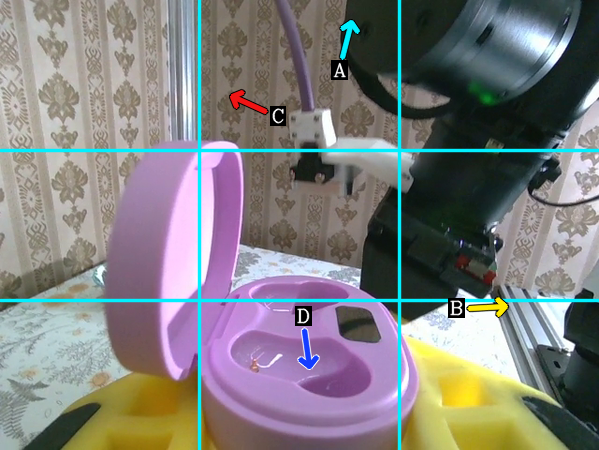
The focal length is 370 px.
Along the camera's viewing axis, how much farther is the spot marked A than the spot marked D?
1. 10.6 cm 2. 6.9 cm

2

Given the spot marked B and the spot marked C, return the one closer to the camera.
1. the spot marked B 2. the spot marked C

1

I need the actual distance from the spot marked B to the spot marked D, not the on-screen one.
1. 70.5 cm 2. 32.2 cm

1

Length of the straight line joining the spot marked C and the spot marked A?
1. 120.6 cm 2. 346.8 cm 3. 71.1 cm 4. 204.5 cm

3

